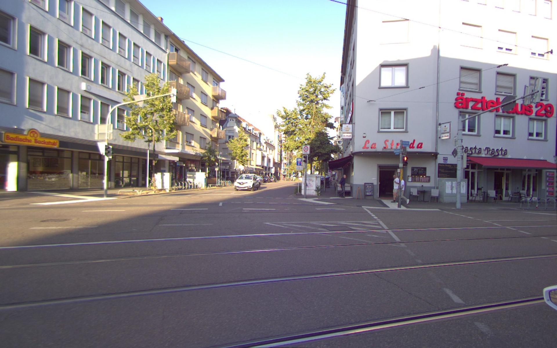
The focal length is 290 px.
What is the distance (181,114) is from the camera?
33.0 metres

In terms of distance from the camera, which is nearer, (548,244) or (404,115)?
(548,244)

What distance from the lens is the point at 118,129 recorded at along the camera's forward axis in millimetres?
24679

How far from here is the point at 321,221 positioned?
916 cm

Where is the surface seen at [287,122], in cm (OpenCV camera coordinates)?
(58, -468, 2581)

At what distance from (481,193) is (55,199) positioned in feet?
89.9

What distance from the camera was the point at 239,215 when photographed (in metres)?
9.87

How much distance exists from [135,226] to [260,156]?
6843 centimetres

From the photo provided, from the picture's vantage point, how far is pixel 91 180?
72.8 feet

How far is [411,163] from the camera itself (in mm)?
20432

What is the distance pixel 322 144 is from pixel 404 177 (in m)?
7.11

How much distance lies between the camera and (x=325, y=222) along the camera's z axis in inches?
351

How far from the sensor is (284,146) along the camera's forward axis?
86.3ft

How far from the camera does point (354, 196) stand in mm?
20385

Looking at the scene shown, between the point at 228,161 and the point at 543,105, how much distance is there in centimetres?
4286

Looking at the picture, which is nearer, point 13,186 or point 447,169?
point 13,186

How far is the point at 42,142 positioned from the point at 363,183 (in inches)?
804

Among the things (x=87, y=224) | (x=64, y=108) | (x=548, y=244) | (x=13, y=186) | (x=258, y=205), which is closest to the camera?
(x=548, y=244)

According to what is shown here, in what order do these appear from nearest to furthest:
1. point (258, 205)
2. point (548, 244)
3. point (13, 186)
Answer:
point (548, 244), point (258, 205), point (13, 186)

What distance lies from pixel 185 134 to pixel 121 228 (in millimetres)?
30972

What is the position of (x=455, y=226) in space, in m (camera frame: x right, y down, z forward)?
(5.45, 1.51, 8.87)

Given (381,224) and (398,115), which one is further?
(398,115)

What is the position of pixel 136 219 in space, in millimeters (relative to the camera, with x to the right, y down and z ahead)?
(-4477, 1287, 8886)
